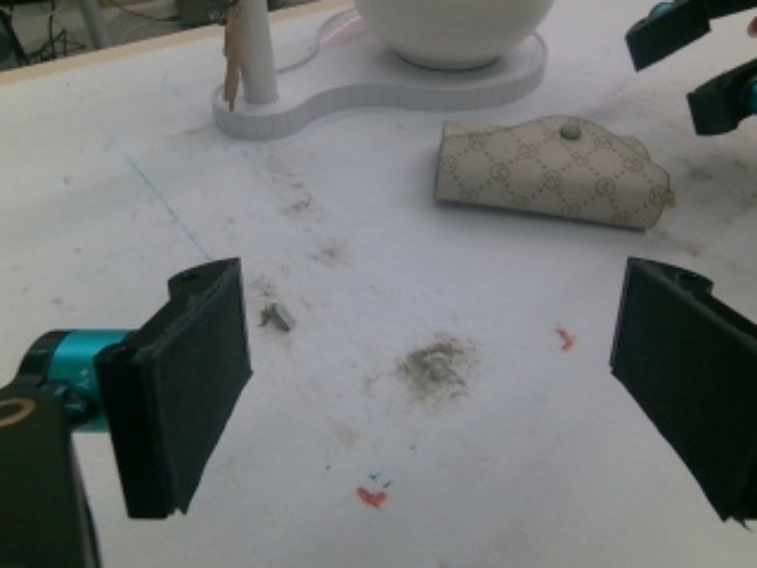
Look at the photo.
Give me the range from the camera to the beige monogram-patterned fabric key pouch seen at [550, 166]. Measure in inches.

9.5

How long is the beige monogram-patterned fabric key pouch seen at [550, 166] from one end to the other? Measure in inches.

4.2

